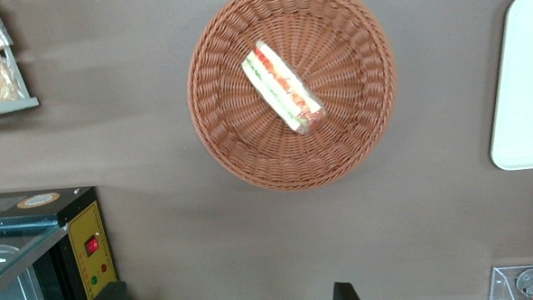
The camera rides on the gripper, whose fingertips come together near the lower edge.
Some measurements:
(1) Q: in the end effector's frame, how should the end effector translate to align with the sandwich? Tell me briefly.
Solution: 1.7 inches right and 4.5 inches up, roughly.
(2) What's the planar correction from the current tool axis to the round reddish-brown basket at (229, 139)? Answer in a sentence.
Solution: The gripper should go 1.3 inches left and 1.7 inches up.
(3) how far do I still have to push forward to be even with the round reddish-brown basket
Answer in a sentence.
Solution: It's 16.0 inches.
